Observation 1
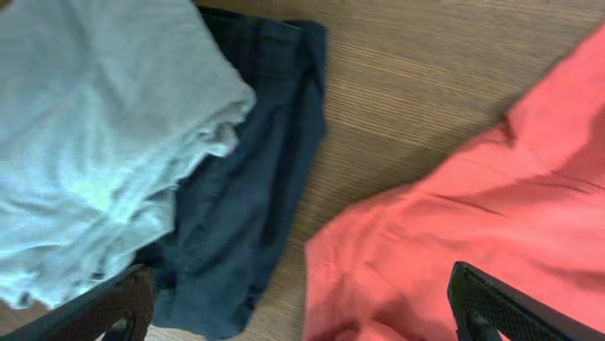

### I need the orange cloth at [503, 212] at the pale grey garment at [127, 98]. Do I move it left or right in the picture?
left

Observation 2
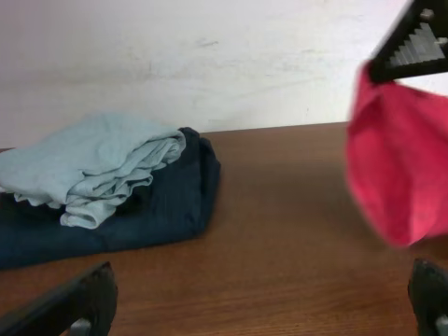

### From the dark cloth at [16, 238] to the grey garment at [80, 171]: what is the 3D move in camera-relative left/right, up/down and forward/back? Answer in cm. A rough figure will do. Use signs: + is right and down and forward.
(6, -7, 1)

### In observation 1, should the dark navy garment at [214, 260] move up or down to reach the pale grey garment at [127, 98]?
up

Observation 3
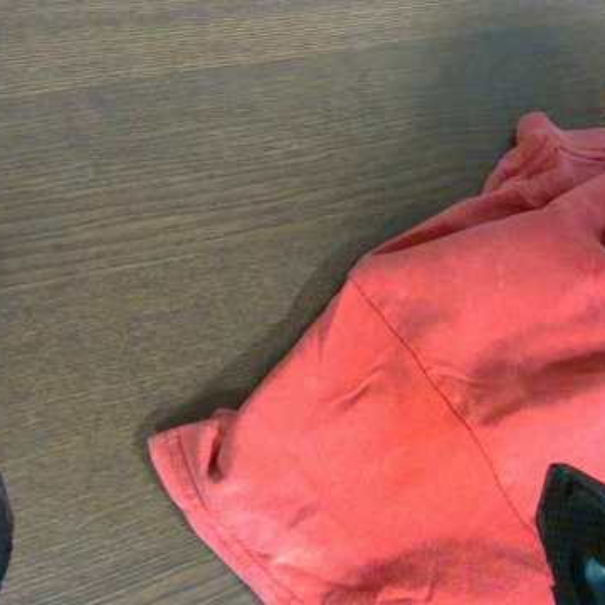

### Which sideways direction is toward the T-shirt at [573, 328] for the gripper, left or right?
right

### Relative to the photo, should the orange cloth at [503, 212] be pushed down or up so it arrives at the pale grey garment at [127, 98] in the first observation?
up

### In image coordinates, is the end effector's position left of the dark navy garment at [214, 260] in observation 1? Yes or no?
no

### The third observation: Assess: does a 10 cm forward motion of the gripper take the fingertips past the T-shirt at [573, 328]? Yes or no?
no

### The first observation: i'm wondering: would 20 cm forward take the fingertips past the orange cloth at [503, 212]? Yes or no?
yes

